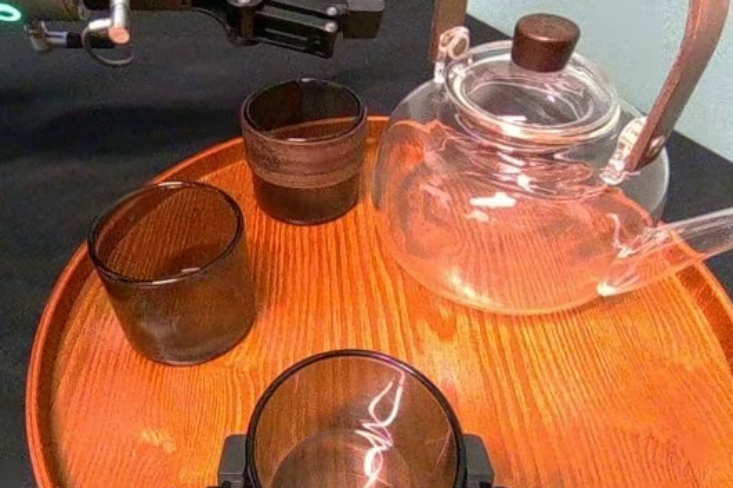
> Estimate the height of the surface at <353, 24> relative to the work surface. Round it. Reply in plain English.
Its height is 0.11 m.
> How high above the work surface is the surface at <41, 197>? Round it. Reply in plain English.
Its height is 0.00 m.
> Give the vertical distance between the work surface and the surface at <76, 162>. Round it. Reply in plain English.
It's 0.00 m up.
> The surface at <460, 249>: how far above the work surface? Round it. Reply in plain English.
It's 0.04 m up.
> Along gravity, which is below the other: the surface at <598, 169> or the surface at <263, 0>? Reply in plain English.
The surface at <598, 169> is lower.
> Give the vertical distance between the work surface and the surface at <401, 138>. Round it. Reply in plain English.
Its height is 0.07 m.
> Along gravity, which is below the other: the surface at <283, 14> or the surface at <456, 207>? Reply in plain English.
The surface at <456, 207> is lower.
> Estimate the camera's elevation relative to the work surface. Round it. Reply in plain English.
The camera is at 0.22 m.
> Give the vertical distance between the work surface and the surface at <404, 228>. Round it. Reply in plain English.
It's 0.04 m up.
